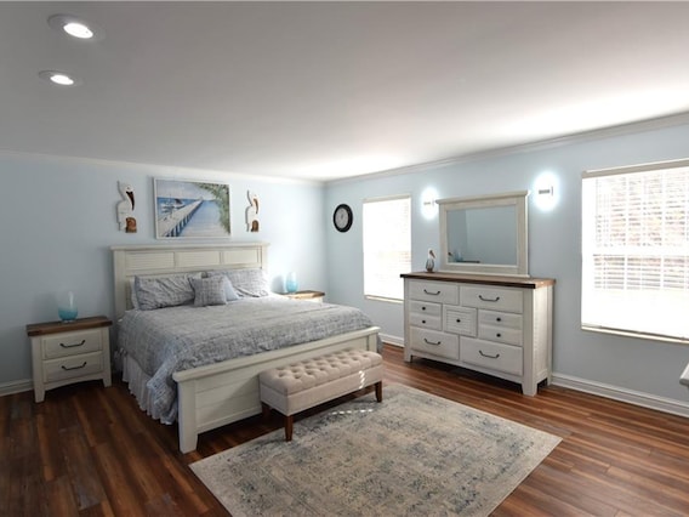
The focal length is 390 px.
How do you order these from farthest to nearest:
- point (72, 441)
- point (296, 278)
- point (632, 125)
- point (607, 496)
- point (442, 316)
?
point (296, 278), point (442, 316), point (632, 125), point (72, 441), point (607, 496)

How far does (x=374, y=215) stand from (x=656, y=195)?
10.3ft

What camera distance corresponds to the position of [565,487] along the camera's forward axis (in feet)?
7.57

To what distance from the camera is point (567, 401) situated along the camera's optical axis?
352 centimetres

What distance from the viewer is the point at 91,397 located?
141 inches

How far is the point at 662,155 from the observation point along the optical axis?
3.24 m

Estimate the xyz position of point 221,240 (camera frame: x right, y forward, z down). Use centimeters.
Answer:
(-164, 511, -23)

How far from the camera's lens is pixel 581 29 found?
70.5 inches

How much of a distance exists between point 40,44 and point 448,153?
3.60 meters

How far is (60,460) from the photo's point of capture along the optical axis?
253 cm

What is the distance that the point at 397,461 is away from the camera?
2.54 metres

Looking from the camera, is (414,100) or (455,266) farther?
(455,266)

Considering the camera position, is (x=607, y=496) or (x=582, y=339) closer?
(x=607, y=496)

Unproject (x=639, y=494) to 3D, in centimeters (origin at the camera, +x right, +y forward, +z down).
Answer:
(165, 224, 132)

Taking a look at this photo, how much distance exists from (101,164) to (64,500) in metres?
3.31

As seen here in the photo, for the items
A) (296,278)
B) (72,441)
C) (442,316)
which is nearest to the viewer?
(72,441)

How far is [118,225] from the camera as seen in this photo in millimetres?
4315

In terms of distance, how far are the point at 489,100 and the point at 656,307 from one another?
229 cm

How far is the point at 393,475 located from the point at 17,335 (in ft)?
12.4

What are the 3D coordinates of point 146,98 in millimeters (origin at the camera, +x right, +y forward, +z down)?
(-1264, 2433, -1015)

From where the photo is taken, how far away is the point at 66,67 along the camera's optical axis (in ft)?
6.43

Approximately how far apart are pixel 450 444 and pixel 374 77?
8.05 ft

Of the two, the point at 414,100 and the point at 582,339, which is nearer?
the point at 414,100
